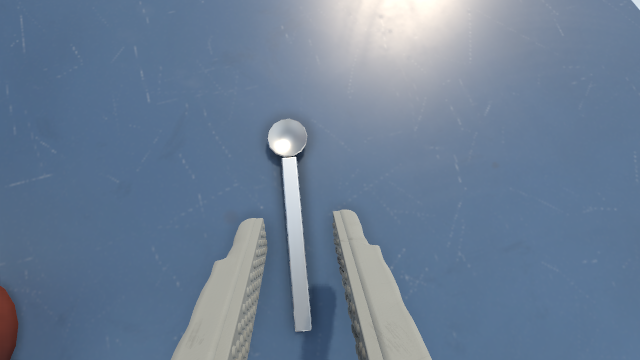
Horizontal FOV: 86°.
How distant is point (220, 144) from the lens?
208 mm

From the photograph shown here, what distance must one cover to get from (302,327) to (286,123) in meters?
0.12

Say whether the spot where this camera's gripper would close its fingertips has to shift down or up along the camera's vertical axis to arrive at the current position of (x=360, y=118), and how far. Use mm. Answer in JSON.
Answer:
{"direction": "up", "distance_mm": 62}

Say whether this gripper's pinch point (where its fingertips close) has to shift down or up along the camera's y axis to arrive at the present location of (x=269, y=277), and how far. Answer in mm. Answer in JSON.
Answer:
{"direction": "down", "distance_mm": 30}

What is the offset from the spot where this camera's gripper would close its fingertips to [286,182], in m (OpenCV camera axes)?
(-0.009, -0.023, 0.031)

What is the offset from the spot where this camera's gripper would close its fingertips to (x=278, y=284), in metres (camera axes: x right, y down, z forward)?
(-0.013, 0.033, 0.023)

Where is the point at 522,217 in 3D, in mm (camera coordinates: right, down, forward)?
(118, 22, 199)

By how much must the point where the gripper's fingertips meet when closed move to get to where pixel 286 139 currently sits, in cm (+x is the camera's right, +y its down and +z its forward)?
(-1.0, -4.9, 4.1)

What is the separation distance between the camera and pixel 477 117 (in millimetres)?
214

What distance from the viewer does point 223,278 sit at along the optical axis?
0.11 meters

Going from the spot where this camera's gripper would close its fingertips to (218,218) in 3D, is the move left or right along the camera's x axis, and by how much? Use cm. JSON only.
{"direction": "left", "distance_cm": 4.9}

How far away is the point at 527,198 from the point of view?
0.663 ft

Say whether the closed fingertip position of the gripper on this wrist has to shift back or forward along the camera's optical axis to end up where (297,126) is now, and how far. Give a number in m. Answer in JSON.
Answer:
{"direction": "forward", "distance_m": 0.040}

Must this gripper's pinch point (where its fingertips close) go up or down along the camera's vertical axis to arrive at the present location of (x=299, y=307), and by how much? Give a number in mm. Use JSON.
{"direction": "down", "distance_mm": 44}

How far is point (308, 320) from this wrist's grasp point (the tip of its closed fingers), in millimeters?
53

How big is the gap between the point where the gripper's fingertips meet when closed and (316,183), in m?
0.04

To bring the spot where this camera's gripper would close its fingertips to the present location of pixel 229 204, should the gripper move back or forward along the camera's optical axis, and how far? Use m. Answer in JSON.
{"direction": "forward", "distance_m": 0.033}

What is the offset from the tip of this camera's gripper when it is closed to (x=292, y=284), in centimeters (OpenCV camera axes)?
(-0.5, 3.2, 1.9)
